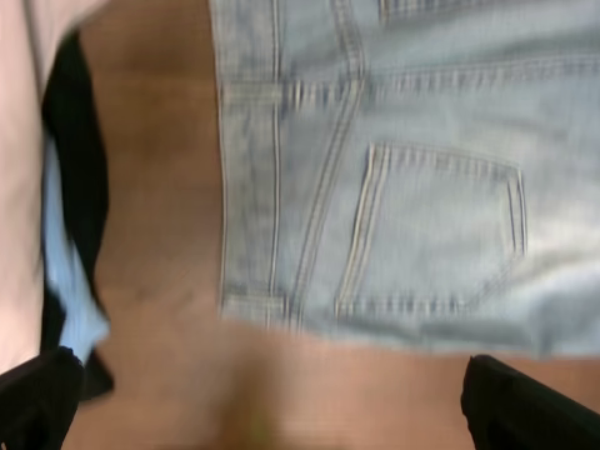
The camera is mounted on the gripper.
Does point (x=63, y=108) appear deeper in the image than point (x=340, y=351)? No
I want to know how far point (x=225, y=136) is from point (x=360, y=308). Report lengths in inches. 6.8 inches
Point (x=225, y=136) vs point (x=439, y=288): is the first one nearer the camera? Yes
6.6 inches — is point (x=245, y=259) closer than that to the camera? No
So is point (x=360, y=308) further from the camera than 20 inches, would you say? No
Point (x=439, y=288) from point (x=63, y=108), distance? Report lengths in inches. 11.8 inches
